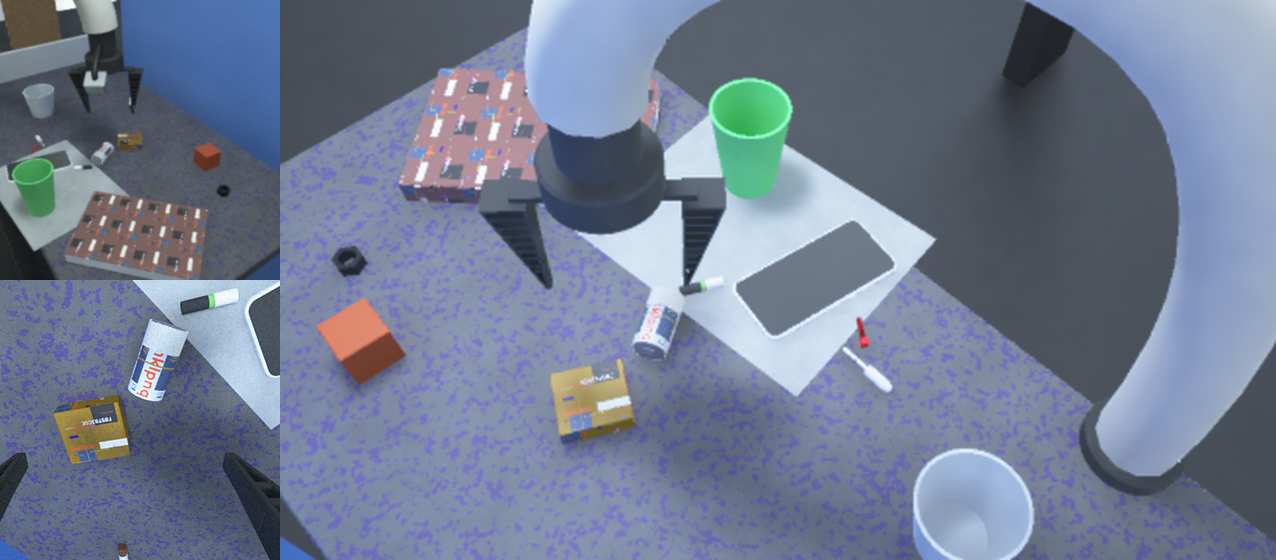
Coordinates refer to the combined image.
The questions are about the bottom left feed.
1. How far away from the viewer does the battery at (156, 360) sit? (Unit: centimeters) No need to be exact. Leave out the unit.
20
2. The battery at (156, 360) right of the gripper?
yep
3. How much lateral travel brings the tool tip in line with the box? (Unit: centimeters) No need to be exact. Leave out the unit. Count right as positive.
-3
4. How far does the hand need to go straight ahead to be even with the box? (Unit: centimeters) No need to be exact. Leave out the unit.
11
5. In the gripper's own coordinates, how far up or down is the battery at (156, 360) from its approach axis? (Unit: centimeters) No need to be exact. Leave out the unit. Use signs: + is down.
-3
